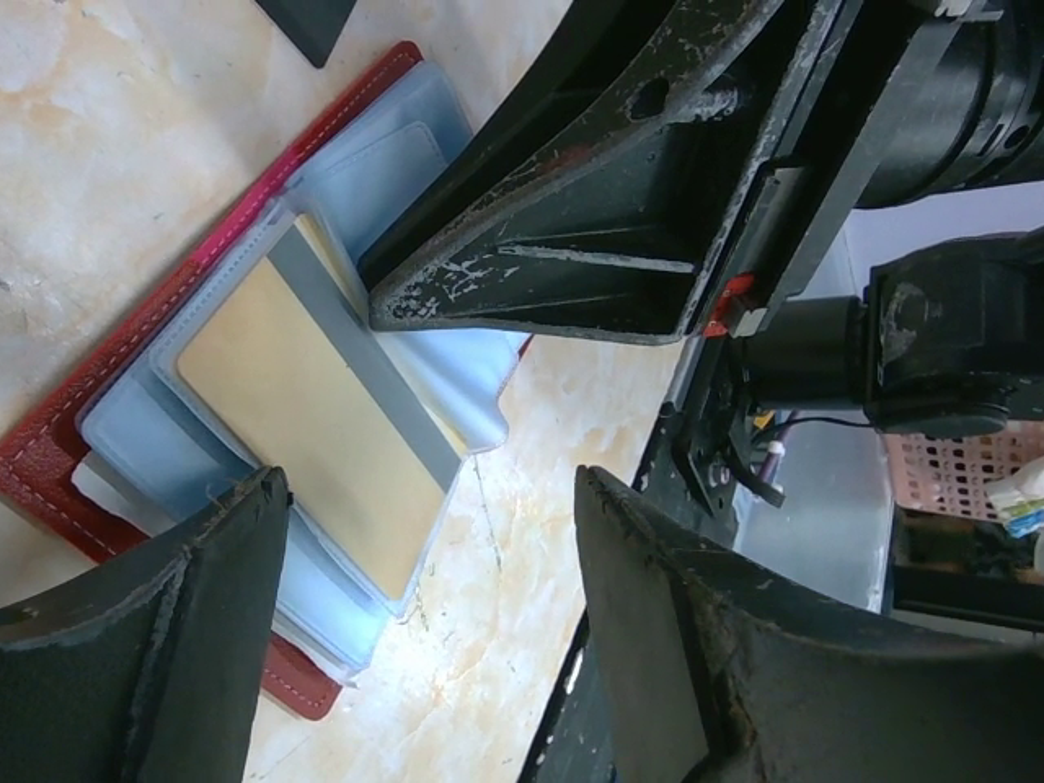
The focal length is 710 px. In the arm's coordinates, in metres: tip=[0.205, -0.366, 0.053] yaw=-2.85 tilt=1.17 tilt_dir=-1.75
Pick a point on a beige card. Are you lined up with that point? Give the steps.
Beige card: at (312, 415)
Where the gripper would land if lowered vertically: (344, 479)
Gap right in the image: about -0.009 m
Gap up in the image: about 0.015 m
Image right, in the arm's axes = (cos(yaw), sin(yaw)) = (cos(-2.85), sin(-2.85)) = (-0.958, -0.287)
Image up, in the arm's axes = (-sin(yaw), cos(yaw)) = (0.287, -0.958)
Move = gap right * image right + gap up * image up = -0.009 * (-0.958, -0.287) + 0.015 * (0.287, -0.958) = (0.013, -0.012) m
Target = tip + move = (0.205, -0.366) + (0.013, -0.012) = (0.218, -0.378) m
Length of the move = sqrt(0.013^2 + (-0.012)^2) = 0.018 m
Lined up (within 0.02 m)? 0.018 < 0.02, so yes
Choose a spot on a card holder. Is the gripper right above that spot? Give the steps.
Card holder: at (35, 465)
Where the gripper would land if lowered vertically: (344, 479)
Gap right in the image: about -0.065 m
Gap up in the image: about 0.004 m
Image right, in the arm's axes = (cos(yaw), sin(yaw)) = (cos(-2.85), sin(-2.85)) = (-0.958, -0.287)
Image up, in the arm's axes = (-sin(yaw), cos(yaw)) = (0.287, -0.958)
Move = gap right * image right + gap up * image up = -0.065 * (-0.958, -0.287) + 0.004 * (0.287, -0.958) = (0.063, 0.015) m
Target = tip + move = (0.205, -0.366) + (0.063, 0.015) = (0.268, -0.351) m
Length of the move = sqrt(0.063^2 + 0.015^2) = 0.065 m
Lined up (within 0.02 m)? 0.065 >= 0.02, so no
